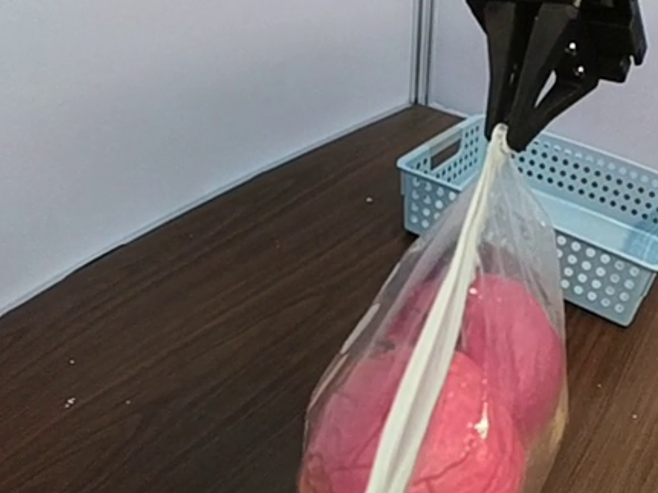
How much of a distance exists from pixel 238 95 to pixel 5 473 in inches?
20.66

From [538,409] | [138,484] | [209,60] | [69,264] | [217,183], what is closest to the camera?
[538,409]

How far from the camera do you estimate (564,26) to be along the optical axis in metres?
0.225

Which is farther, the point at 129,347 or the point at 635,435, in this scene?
the point at 129,347

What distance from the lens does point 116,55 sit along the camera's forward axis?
517 millimetres

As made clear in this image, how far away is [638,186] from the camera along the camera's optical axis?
54.1cm

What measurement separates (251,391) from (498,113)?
0.284m

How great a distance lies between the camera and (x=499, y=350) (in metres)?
0.158

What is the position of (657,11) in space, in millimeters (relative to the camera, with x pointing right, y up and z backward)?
(466, 350, -586)

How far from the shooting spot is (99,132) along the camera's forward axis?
538 millimetres

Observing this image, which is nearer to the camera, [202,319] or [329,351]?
[329,351]

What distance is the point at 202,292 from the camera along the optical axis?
0.508 m

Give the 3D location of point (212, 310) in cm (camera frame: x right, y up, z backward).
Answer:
(-11.2, -6.1, -48.4)

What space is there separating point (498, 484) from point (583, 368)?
1.111 feet

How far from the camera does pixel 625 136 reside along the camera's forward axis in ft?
2.301

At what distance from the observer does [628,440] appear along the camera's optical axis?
1.096 ft

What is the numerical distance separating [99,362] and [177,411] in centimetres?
10.2

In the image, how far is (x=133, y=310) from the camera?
0.488 metres

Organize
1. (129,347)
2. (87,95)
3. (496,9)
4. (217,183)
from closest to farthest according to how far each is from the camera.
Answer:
(496,9), (129,347), (87,95), (217,183)

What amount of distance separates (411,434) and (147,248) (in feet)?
1.759

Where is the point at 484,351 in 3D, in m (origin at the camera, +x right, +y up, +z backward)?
(0.048, -0.033, -0.153)

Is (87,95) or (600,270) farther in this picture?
(87,95)

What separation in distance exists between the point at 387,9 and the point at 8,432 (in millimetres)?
796
